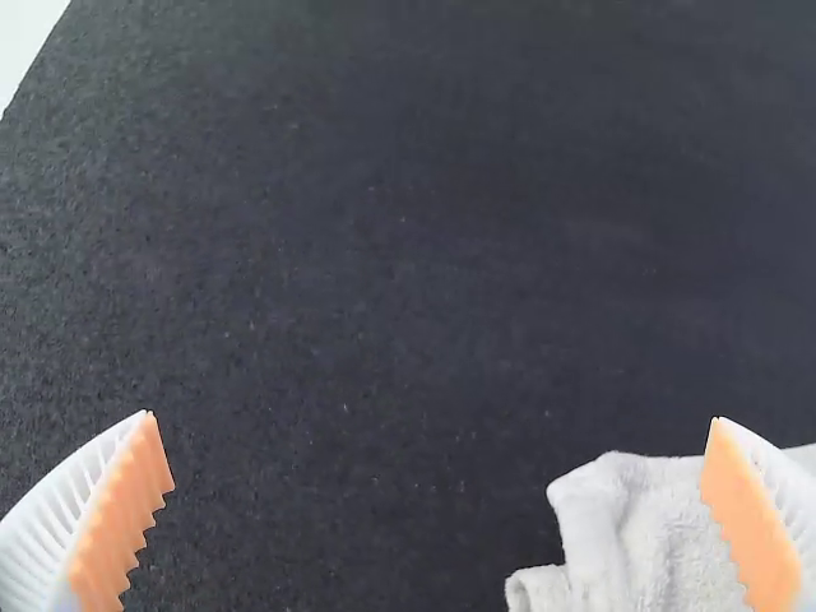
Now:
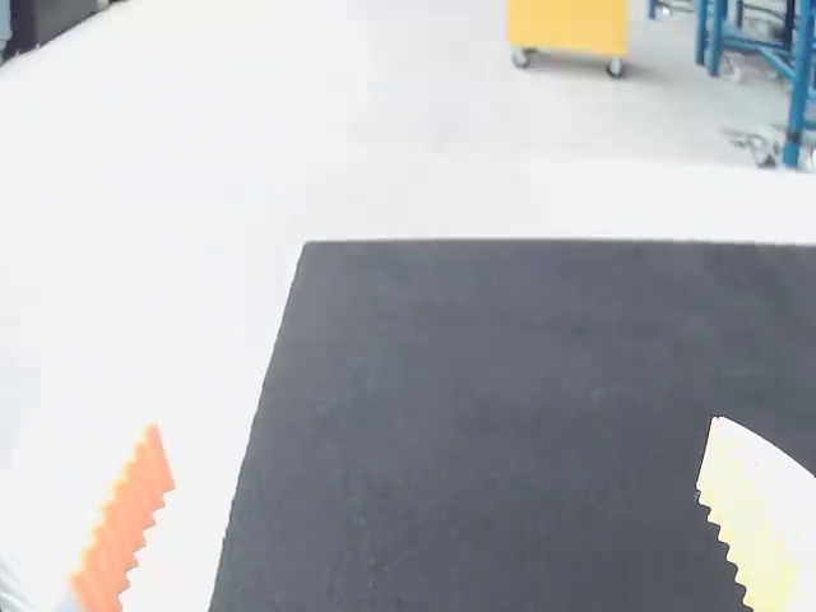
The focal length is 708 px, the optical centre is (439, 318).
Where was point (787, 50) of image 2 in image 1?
out of view
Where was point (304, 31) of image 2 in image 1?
out of view
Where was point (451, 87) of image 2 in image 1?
out of view
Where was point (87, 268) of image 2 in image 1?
out of view
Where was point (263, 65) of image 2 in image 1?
out of view
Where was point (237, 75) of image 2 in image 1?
out of view
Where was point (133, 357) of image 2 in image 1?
out of view
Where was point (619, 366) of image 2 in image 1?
out of view
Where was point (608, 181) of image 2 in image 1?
out of view
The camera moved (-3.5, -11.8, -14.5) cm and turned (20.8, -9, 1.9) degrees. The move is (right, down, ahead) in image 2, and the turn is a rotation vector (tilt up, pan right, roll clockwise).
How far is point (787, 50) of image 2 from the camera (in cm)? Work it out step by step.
Match in image 1: out of view, so can't triangulate
Estimated depth ≈ 339.5 cm
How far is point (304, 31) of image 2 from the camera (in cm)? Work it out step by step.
Match in image 1: out of view, so can't triangulate
Estimated depth ≈ 405.1 cm
